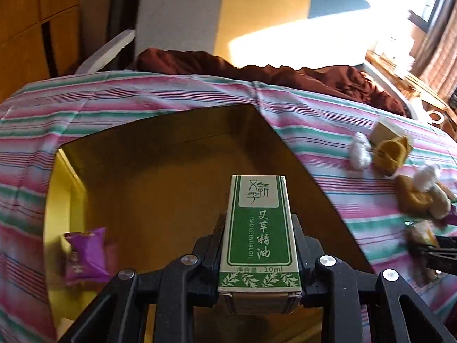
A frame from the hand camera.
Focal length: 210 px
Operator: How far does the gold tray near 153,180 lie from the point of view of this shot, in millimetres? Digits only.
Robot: 241
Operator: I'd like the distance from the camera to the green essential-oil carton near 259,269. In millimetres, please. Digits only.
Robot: 73
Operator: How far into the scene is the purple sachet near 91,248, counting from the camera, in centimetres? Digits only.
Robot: 14.3
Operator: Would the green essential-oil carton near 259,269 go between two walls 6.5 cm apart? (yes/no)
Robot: Yes.
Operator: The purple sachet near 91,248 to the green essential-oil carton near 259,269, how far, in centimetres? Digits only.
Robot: 17.5
